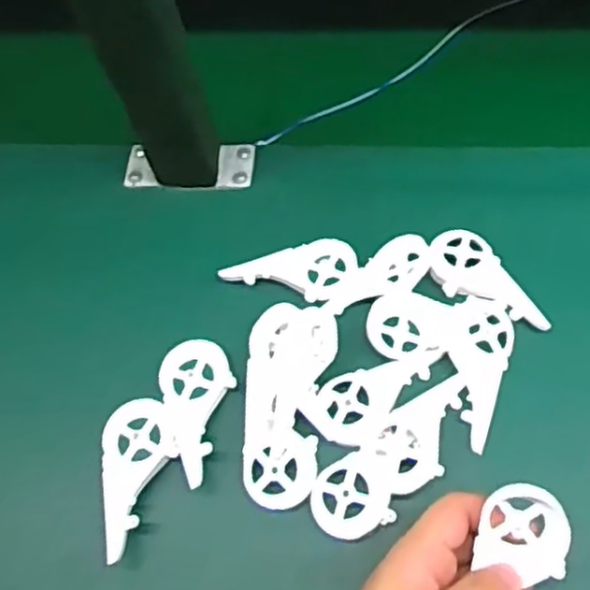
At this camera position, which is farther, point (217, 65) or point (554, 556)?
point (217, 65)

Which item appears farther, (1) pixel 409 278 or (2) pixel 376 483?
(1) pixel 409 278

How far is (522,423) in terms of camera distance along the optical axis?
17.42 inches

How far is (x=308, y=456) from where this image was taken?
431 millimetres

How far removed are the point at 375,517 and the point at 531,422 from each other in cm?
12.0

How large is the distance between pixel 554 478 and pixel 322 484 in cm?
14.7

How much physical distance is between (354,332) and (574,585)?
198 mm

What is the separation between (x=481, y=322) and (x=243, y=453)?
6.82 inches

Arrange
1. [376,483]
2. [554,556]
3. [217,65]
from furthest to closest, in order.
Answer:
[217,65] → [376,483] → [554,556]

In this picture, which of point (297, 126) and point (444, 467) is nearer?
point (444, 467)

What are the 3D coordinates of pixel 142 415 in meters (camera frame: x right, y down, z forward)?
(-0.098, 0.077, 0.461)

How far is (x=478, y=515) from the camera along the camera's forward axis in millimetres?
367

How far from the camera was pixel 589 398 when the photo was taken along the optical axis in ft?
1.480

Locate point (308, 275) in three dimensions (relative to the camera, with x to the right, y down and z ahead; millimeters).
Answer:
(10, -14, 490)

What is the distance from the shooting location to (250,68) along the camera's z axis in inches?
21.09

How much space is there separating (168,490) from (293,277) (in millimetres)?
159

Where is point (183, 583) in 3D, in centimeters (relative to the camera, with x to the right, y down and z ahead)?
(-6.4, 16.7, 42.1)

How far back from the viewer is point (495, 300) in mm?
464

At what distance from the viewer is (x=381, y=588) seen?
34.6cm

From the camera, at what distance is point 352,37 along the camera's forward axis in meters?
0.601

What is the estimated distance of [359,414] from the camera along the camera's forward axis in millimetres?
435

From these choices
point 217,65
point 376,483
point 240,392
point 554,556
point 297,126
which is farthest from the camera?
point 297,126

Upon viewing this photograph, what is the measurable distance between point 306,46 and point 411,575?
1.363 ft
